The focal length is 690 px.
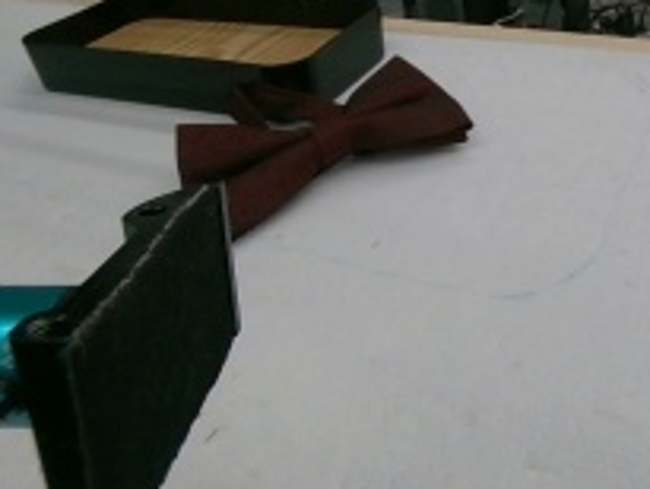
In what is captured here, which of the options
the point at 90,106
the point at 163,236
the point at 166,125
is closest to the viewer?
the point at 163,236

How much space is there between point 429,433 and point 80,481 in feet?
0.407

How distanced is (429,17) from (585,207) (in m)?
1.440

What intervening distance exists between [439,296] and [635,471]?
0.081 meters

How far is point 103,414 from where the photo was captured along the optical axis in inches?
2.83

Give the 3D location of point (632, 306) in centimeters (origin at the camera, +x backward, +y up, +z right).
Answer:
(-19.9, -1.9, 9.3)

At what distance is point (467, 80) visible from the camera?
346mm

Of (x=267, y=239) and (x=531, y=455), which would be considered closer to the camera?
(x=531, y=455)

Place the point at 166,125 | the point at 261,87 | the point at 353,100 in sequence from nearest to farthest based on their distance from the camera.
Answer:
the point at 353,100 < the point at 261,87 < the point at 166,125

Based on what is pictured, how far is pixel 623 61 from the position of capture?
0.334 m

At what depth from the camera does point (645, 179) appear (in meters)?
0.249

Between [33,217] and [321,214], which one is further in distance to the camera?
[33,217]

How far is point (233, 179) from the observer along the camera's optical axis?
0.914ft

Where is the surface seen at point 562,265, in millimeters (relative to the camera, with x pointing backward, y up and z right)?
(-221, -7, 79)

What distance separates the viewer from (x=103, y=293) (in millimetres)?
74

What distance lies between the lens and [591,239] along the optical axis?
8.98 inches

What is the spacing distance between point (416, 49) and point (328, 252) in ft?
0.620

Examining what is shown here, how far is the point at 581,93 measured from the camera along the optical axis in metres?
0.312

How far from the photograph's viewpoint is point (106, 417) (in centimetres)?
7.2

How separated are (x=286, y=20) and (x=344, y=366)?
0.280 meters

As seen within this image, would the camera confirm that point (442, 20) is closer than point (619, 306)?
No

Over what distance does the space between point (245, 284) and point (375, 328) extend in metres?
0.054

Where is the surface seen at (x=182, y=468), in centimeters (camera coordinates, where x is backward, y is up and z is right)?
(-19.0, -5.7, -3.6)
